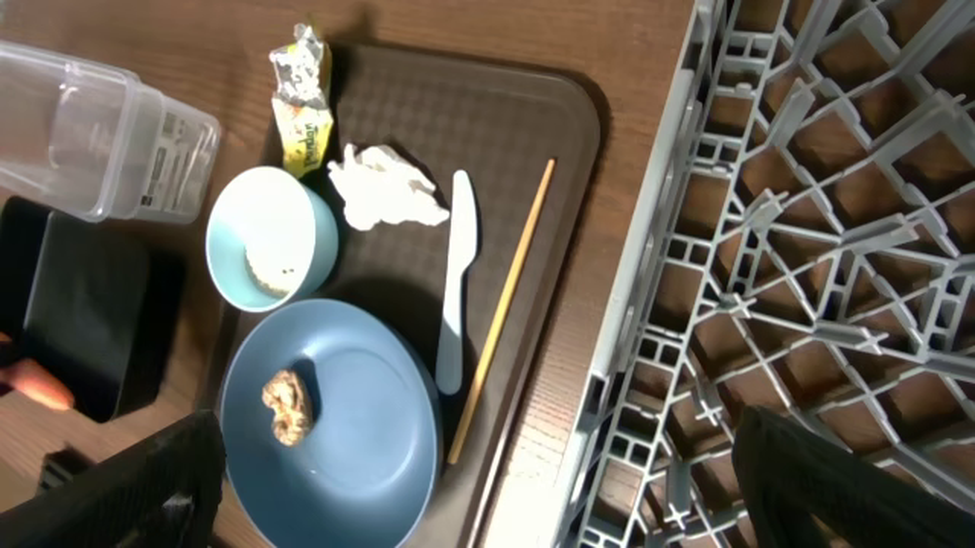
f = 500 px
1. Would someone who claims the light blue cup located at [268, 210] lies left of the image centre be mistaken?
no
2. To push the light blue cup away from the gripper, which side of it should your hand go on, right or left, as seen from the camera?
right
